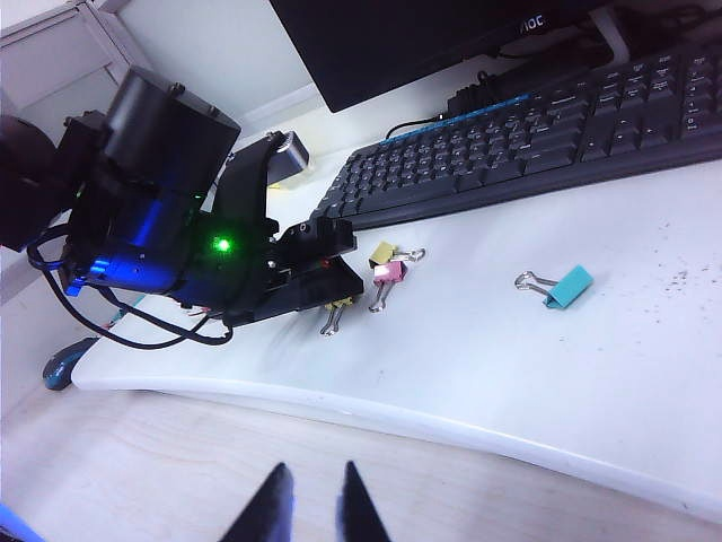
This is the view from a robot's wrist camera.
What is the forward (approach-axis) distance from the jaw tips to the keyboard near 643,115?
~31.2 centimeters
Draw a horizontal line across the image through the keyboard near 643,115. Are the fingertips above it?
no
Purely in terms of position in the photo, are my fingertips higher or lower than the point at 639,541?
higher
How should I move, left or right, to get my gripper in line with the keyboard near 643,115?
right
